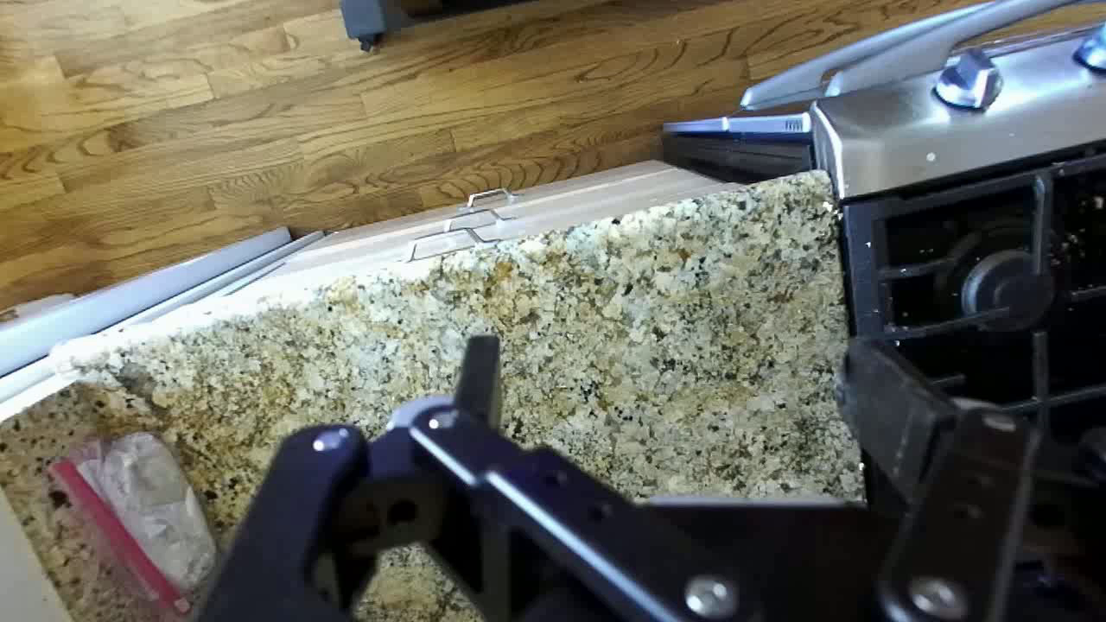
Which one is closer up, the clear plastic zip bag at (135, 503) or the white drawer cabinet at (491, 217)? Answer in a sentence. Measured from the camera, the closer of the clear plastic zip bag at (135, 503) and the white drawer cabinet at (491, 217) is the clear plastic zip bag.
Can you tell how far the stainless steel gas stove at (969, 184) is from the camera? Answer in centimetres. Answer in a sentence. The stainless steel gas stove at (969, 184) sits 56.3 centimeters from the camera.
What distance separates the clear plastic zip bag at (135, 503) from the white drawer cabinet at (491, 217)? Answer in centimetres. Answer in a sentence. A straight line from the clear plastic zip bag at (135, 503) to the white drawer cabinet at (491, 217) would be 59.5 centimeters long.
